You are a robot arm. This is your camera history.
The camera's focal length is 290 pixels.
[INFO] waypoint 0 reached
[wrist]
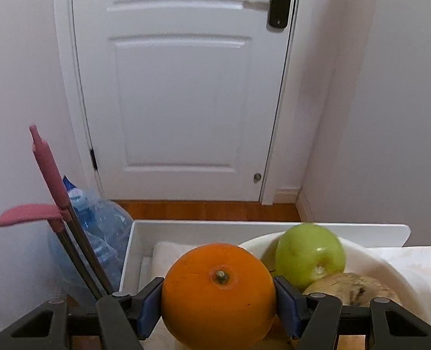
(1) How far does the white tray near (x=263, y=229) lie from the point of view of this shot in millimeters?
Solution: about 235 mm
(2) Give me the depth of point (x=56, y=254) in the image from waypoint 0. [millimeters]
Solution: about 734 mm
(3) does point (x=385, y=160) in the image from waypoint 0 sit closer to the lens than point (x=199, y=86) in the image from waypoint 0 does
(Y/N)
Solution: Y
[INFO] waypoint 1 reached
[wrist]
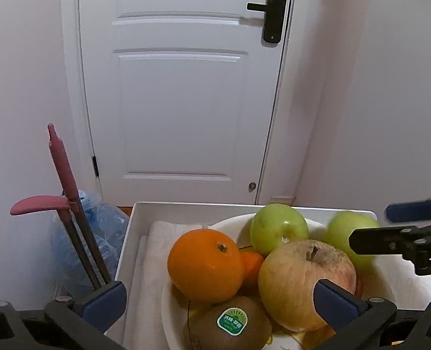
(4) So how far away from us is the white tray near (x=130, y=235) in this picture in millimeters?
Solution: about 249 mm
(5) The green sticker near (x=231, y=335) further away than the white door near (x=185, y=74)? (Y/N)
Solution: N
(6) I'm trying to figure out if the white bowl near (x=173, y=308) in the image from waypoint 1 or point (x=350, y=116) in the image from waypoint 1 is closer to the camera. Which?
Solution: the white bowl near (x=173, y=308) in the image from waypoint 1
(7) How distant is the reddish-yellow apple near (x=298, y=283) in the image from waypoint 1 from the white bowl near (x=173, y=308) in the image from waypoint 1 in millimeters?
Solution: about 91 mm
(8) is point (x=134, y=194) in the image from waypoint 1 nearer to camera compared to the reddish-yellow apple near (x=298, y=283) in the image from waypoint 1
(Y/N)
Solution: N
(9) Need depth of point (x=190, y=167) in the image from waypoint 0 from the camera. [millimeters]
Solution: about 1282 mm
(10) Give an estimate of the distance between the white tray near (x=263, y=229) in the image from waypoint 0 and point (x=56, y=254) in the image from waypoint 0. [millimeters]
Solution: about 731 mm
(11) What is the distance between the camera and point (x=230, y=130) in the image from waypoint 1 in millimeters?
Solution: about 1203 mm
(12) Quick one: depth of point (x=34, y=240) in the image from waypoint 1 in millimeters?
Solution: about 807 mm
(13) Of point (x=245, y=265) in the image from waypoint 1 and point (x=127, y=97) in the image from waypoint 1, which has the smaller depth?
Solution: point (x=245, y=265) in the image from waypoint 1
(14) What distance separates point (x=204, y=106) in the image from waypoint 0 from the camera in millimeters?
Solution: about 1104 mm
